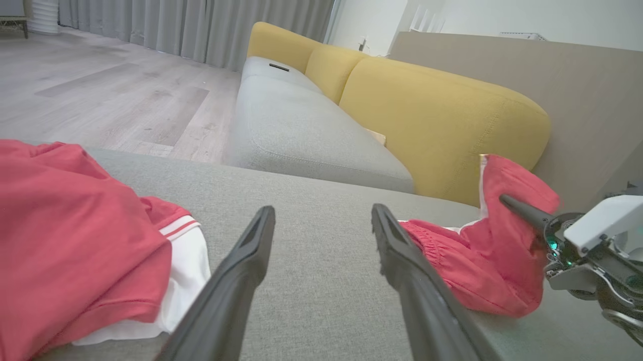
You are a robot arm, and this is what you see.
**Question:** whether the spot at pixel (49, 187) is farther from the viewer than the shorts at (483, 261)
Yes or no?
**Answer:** no

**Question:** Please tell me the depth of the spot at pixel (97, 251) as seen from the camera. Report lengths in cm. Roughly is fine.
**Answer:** approx. 15 cm

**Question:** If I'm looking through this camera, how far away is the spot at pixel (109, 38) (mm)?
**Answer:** approx. 2726 mm

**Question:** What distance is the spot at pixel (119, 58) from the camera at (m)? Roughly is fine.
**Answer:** approx. 2.12 m

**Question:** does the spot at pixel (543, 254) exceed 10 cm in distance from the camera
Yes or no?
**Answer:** yes

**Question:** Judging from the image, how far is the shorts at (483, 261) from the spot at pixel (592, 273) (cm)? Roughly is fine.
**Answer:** approx. 11 cm

